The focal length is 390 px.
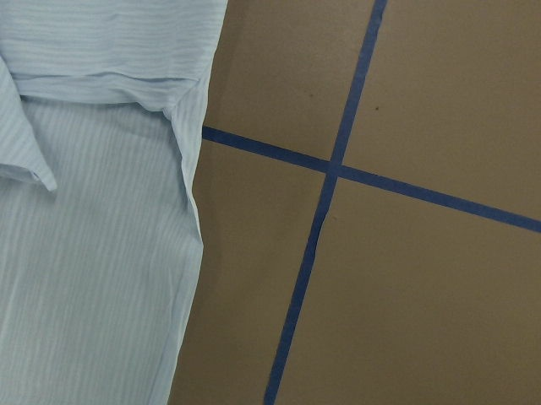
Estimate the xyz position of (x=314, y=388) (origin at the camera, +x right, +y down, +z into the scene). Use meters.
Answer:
(0.034, 0.152, 0.317)

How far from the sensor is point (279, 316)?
1.027 ft

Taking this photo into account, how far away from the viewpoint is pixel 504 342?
33.0cm

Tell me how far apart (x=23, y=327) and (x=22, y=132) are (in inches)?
5.81

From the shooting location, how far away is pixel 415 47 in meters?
0.317

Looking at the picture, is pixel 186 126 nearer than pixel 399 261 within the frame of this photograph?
Yes

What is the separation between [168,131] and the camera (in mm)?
298

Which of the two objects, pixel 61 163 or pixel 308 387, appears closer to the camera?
pixel 61 163

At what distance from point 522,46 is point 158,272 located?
1.146 ft

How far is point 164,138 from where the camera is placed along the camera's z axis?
0.979ft

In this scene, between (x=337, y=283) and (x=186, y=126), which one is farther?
(x=337, y=283)

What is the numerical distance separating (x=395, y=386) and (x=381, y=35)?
28.8cm

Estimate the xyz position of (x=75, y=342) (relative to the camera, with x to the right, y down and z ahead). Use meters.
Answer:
(-0.150, 0.108, 0.298)

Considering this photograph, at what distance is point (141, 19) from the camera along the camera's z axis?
29.3 centimetres

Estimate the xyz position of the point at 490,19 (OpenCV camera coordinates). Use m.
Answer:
(0.181, -0.151, 0.322)

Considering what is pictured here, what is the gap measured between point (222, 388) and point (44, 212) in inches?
7.63

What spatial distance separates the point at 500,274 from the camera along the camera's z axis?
1.077ft

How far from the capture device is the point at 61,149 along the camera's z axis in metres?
0.293

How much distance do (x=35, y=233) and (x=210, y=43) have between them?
0.638 ft

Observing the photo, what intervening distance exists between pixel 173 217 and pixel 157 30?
14.1 cm

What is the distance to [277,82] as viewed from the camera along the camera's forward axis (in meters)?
0.308
